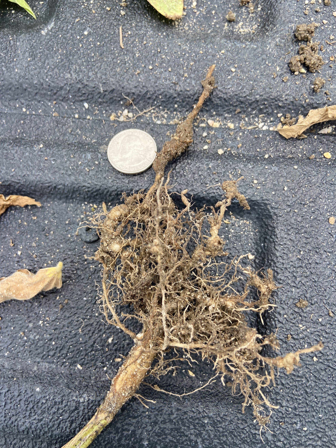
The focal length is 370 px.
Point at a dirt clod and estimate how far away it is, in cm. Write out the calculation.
Location: (306, 50)
Opposite edges: (303, 72), (307, 24)
Size in pixels = √((307 − 303)² + (72 − 24)²) = 48 px
Real size ≈ 2.4 cm
Distance = focal length × real size ÷ size in pixels = 370 × 2.4 ÷ 48 = 18.5 cm
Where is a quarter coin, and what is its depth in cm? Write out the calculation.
Location: (131, 151)
Opposite edges: (107, 157), (156, 145)
Size in pixels = √((156 − 107)² + (157 − 145)²) = 50 px
Real size ≈ 2.5 cm
Distance = focal length × real size ÷ size in pixels = 370 × 2.5 ÷ 50 = 18.5 cm
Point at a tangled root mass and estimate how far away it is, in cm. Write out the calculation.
Location: (189, 281)
Opposite edges: (141, 192), (264, 426)
Size in pixels = √((264 − 141)² + (426 − 192)²) = 264 px
Real size ≈ 11.6 cm
Distance = focal length × real size ÷ size in pixels = 370 × 11.6 ÷ 264 = 16.3 cm
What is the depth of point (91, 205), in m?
0.191
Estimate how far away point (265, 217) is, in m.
0.185
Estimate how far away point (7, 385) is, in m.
0.186
